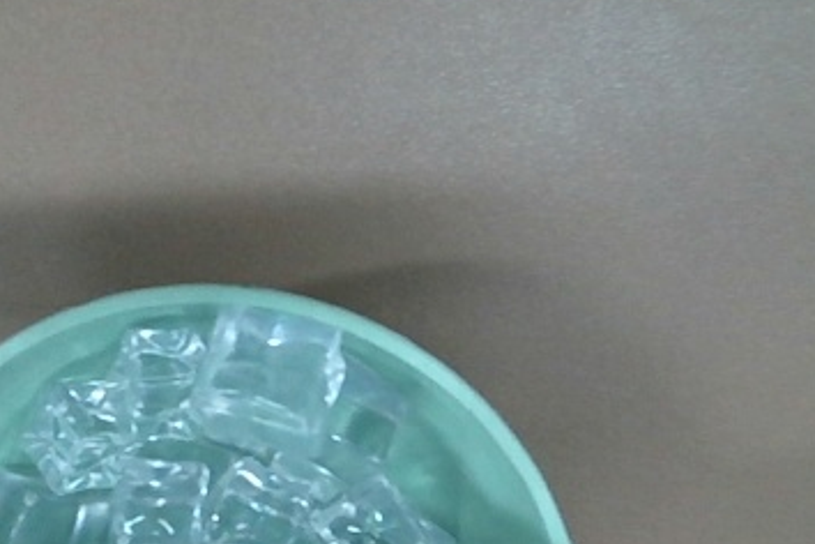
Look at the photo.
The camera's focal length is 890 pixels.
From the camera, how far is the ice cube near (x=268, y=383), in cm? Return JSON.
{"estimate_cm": 17.4}
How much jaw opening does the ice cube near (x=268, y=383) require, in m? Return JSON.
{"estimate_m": 0.026}
